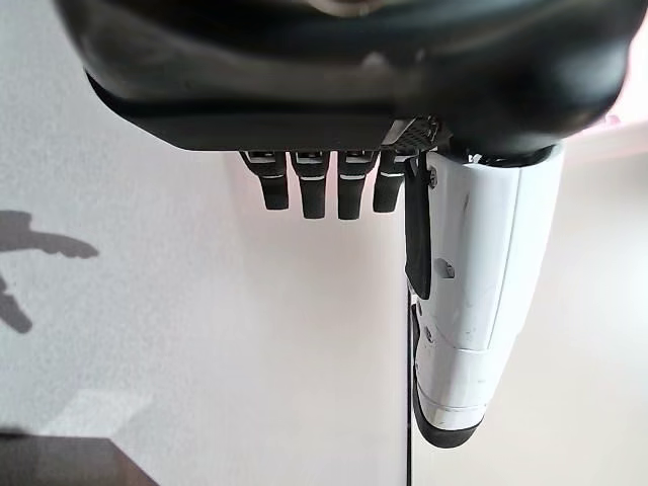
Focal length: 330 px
Between the point at (x=64, y=244) and the point at (x=572, y=270), which is nearer the lens?
=> point at (x=64, y=244)
Range to the point at (x=264, y=419), in m? Just the number.
=> 0.769
What distance is the point at (x=80, y=166) from the camera at, in m? Just the number.
=> 0.502
What's the additional depth of the point at (x=629, y=414) compared with the point at (x=76, y=124), in m? Just the number.
=> 0.578
Does the point at (x=61, y=208) sit beyond the 0.3 meters mark from the camera? Return a boolean.
=> true
Distance, the point at (x=80, y=166) to the point at (x=264, y=419), in m? Just the number.
=> 0.642
